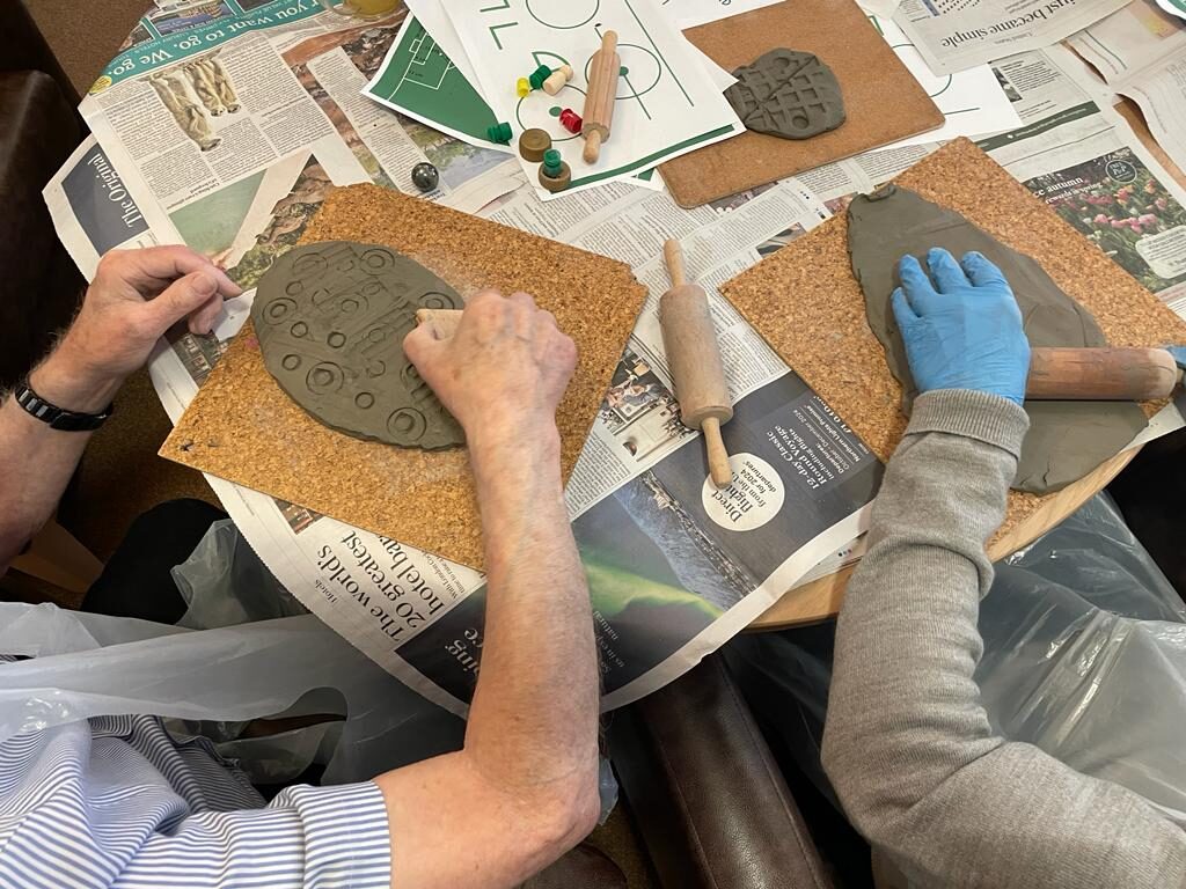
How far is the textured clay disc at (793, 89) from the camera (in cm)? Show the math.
Edge pixels: (724, 94), (842, 95)
Actual size: about 15.5 cm
Size in the image = sqrt((842 - 724)^2 + (95 - 94)^2) = 118 px
Focal length: about 790 px
Distance = focal length * actual size / size in the image = 790 * 15.5 / 118 = 103.8 cm
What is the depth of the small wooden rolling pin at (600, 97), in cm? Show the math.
Edge pixels: (608, 31), (594, 163)
Actual size: about 17.1 cm
Size in the image = sqrt((608 - 594)^2 + (163 - 31)^2) = 133 px
Distance = focal length * actual size / size in the image = 790 * 17.1 / 133 = 101.6 cm
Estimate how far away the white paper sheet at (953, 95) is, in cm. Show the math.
Edge pixels: (856, 0), (1020, 126)
Actual size: about 27.8 cm
Size in the image = sqrt((1020 - 856)^2 + (126 - 0)^2) = 207 px
Distance = focal length * actual size / size in the image = 790 * 27.8 / 207 = 106.1 cm
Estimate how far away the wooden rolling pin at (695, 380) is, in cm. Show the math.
Edge pixels: (668, 239), (723, 489)
Actual size: about 27.1 cm
Size in the image = sqrt((723 - 668)^2 + (489 - 239)^2) = 256 px
Distance = focal length * actual size / size in the image = 790 * 27.1 / 256 = 83.6 cm
